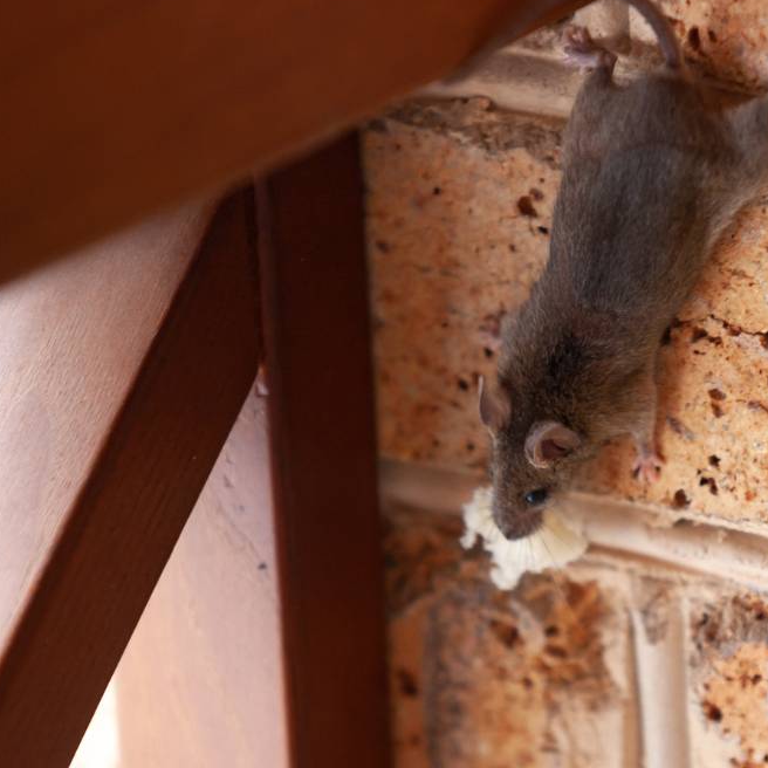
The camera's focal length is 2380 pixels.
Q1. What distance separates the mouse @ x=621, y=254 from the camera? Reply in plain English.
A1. The estimated depth of the mouse @ x=621, y=254 from the camera is 45.9 centimeters.

